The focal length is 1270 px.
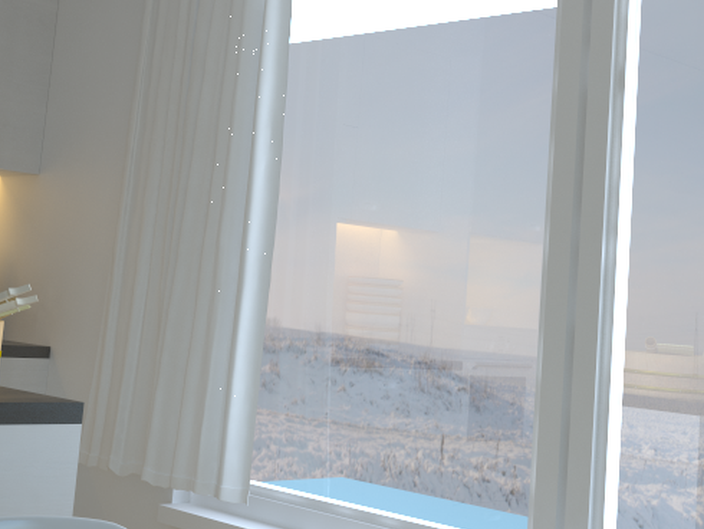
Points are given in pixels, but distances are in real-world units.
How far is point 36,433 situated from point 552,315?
1246 mm

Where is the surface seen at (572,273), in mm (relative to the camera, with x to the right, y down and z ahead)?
(519, 21, 3004)

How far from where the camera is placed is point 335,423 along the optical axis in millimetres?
3558

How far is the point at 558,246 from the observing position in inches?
119

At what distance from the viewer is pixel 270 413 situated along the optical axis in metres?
3.75

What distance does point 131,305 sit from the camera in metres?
3.95

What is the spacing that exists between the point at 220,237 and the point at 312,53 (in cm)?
61

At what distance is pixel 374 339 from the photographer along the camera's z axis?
3.48 m

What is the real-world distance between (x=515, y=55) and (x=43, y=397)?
1.46 meters

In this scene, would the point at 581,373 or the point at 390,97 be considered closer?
the point at 581,373

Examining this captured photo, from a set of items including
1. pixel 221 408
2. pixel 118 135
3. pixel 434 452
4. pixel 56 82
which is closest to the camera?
pixel 434 452

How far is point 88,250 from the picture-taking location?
4335 millimetres

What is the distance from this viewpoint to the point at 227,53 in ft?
12.3

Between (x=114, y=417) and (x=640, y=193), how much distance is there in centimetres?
188

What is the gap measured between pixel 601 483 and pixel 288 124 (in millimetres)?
1474

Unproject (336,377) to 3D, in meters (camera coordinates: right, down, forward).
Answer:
(-0.04, 0.31, 3.57)

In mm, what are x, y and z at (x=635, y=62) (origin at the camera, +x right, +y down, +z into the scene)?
(665, -472, 2938)

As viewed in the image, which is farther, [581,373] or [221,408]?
[221,408]

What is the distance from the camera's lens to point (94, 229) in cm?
432

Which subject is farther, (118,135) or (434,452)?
(118,135)

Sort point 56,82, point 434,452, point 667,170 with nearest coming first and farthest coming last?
1. point 667,170
2. point 434,452
3. point 56,82

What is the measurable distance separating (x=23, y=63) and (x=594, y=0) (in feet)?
7.70

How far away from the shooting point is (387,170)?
11.5 feet
